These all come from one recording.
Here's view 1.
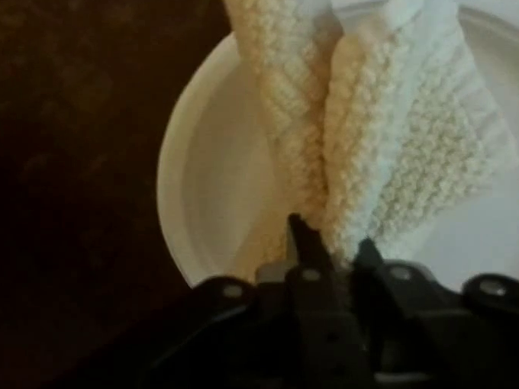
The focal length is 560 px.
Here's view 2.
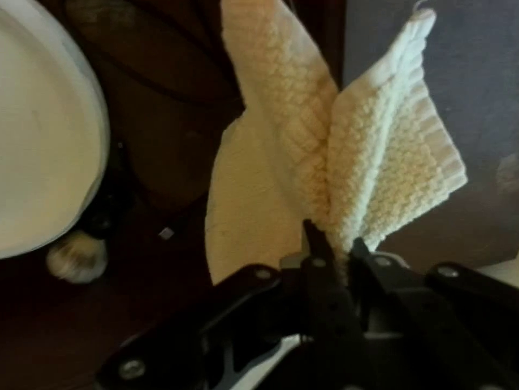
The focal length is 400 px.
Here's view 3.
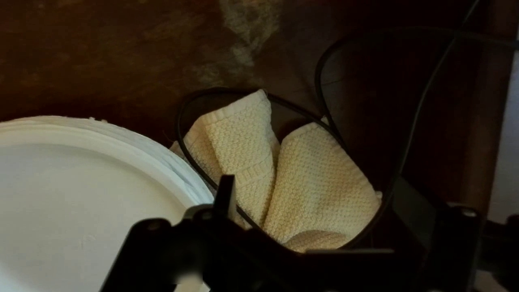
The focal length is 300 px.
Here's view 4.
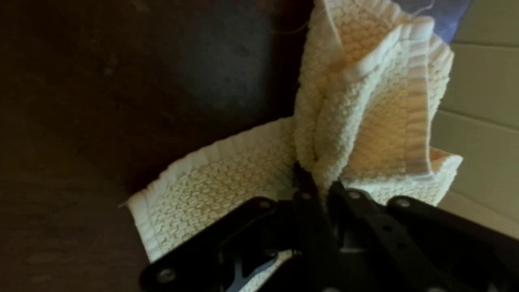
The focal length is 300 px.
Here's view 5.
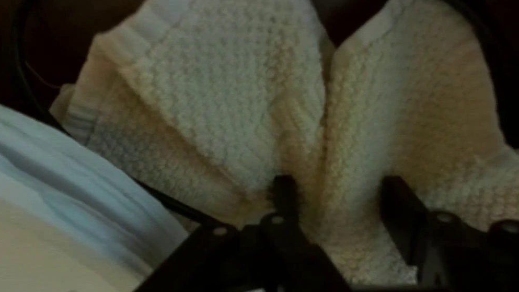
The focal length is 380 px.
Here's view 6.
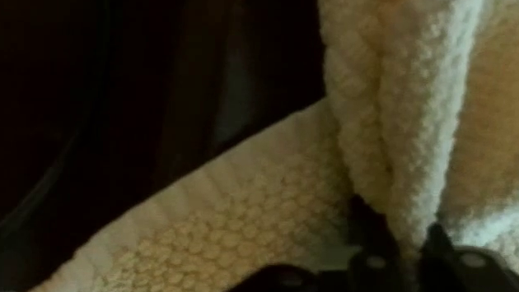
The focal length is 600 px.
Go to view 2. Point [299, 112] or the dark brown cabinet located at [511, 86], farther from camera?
dark brown cabinet located at [511, 86]
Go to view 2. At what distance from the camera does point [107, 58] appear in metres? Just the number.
0.351
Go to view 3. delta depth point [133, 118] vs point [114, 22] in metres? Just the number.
0.037
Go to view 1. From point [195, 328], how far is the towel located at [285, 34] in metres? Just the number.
0.084
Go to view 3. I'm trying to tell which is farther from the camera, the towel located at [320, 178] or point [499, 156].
towel located at [320, 178]
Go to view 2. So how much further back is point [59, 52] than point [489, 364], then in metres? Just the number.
0.227
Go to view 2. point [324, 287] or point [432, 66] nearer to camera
point [324, 287]
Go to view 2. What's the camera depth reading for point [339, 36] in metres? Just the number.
0.271
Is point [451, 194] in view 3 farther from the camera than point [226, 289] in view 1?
Yes.
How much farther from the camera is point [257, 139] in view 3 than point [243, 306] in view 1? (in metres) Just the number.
0.148
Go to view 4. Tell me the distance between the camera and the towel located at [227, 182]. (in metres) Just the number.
0.151
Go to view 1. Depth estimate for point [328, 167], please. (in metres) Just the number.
0.157
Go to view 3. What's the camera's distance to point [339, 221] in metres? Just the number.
0.277
